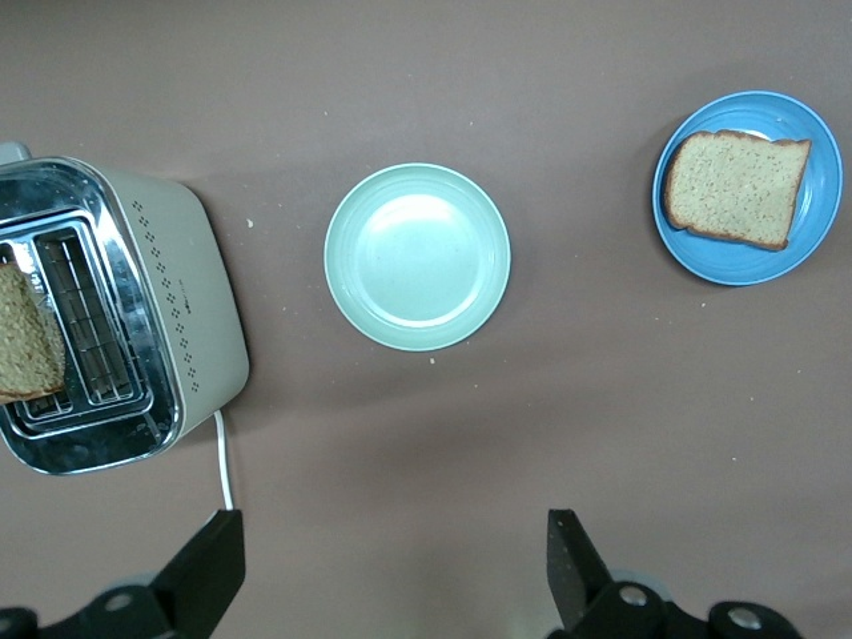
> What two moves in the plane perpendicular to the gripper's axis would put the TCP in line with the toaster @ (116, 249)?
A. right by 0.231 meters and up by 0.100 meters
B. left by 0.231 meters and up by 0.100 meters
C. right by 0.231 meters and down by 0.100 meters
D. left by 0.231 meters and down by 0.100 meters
B
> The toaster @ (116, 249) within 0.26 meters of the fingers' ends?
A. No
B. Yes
A
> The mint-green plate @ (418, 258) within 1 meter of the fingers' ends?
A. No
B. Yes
B
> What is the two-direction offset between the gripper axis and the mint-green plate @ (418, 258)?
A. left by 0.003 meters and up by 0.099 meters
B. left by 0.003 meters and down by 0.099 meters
A
